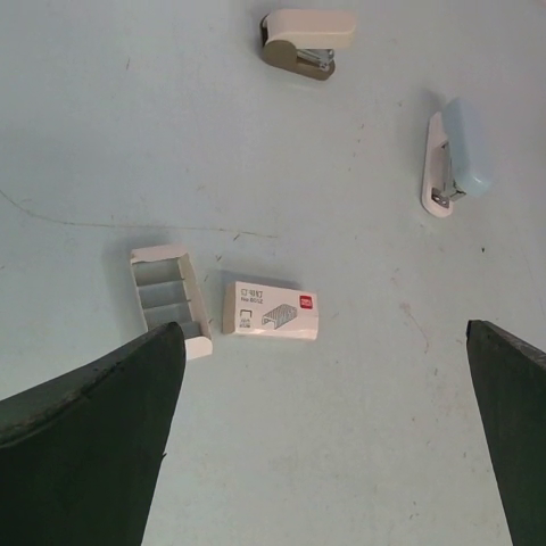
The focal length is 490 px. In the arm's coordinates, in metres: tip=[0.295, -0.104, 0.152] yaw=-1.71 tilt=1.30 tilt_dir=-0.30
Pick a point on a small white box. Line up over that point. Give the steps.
Small white box: at (269, 312)
Going straight down, the gripper lands at: (189, 391)
Error right in the picture ≈ 0.036 m
Error up in the picture ≈ 0.046 m
Picture right, in the arm's axes = (cos(yaw), sin(yaw)) = (cos(-1.71), sin(-1.71)) = (-0.139, -0.990)
Picture up, in the arm's axes = (-sin(yaw), cos(yaw)) = (0.990, -0.139)
Move = error right × picture right + error up × picture up = 0.036 × (-0.139, -0.990) + 0.046 × (0.990, -0.139) = (0.041, -0.042) m
Target = tip + move = (0.295, -0.104) + (0.041, -0.042) = (0.336, -0.146) m
Distance to move = √(0.041² + (-0.042)²) = 0.059 m
Lined up to begin with (within 0.02 m)? 0.059 ≥ 0.02, so no
